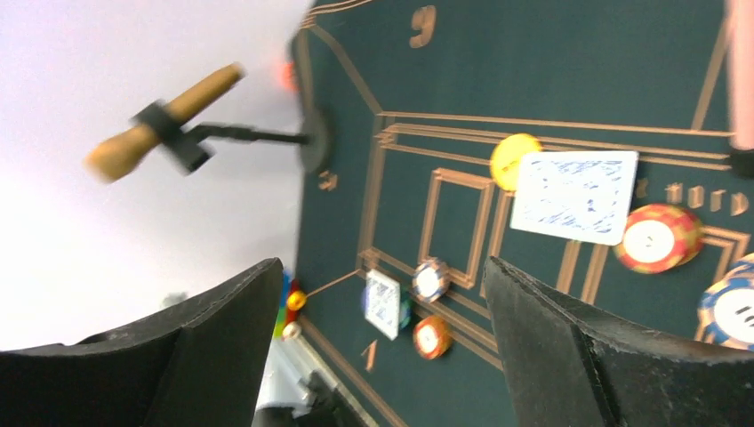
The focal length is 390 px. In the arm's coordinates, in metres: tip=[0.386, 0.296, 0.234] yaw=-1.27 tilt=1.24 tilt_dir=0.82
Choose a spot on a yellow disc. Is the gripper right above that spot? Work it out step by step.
Yellow disc: pixel (519, 144)
Going straight down, the gripper lands at: (628, 280)
Offset right in the image ≈ -0.071 m
Offset up in the image ≈ 0.116 m
Image right, in the arm's axes = (cos(yaw), sin(yaw)) = (cos(-1.27), sin(-1.27)) = (0.296, -0.955)
Image up, in the arm's axes = (-sin(yaw), cos(yaw)) = (0.955, 0.296)
Move = offset right × image right + offset up × image up = -0.071 × (0.296, -0.955) + 0.116 × (0.955, 0.296) = (0.090, 0.102) m
Goal = tip + move = (0.386, 0.296) + (0.090, 0.102) = (0.476, 0.398) m
Length of the move = √(0.090² + 0.102²) = 0.136 m
Lined up (within 0.02 m)? 0.136 ≥ 0.02, so no
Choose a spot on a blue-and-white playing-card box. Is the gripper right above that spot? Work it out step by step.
Blue-and-white playing-card box: pixel (572, 204)
Going straight down, the gripper lands at: (628, 280)
Offset right in the image ≈ -0.028 m
Offset up in the image ≈ 0.057 m
Image right, in the arm's axes = (cos(yaw), sin(yaw)) = (cos(-1.27), sin(-1.27)) = (0.296, -0.955)
Image up, in the arm's axes = (-sin(yaw), cos(yaw)) = (0.955, 0.296)
Move = offset right × image right + offset up × image up = -0.028 × (0.296, -0.955) + 0.057 × (0.955, 0.296) = (0.046, 0.044) m
Goal = tip + move = (0.386, 0.296) + (0.046, 0.044) = (0.432, 0.340) m
Length of the move = √(0.046² + 0.044²) = 0.064 m
Lined up (within 0.02 m)? 0.064 ≥ 0.02, so no
